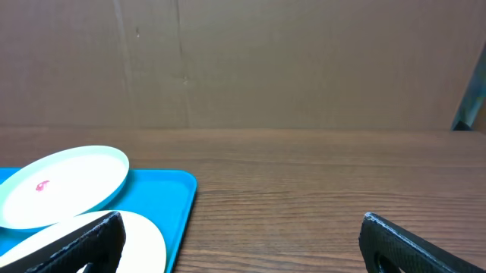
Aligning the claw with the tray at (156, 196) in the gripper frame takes 14 cm left and 18 cm down.
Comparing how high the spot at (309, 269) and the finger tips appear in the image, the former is lower.
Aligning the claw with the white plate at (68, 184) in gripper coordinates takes 29 cm left and 17 cm down.
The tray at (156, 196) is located 33 cm from the end effector's fingertips.
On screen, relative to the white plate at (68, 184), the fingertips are lower.
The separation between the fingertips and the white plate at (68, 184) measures 42 cm.
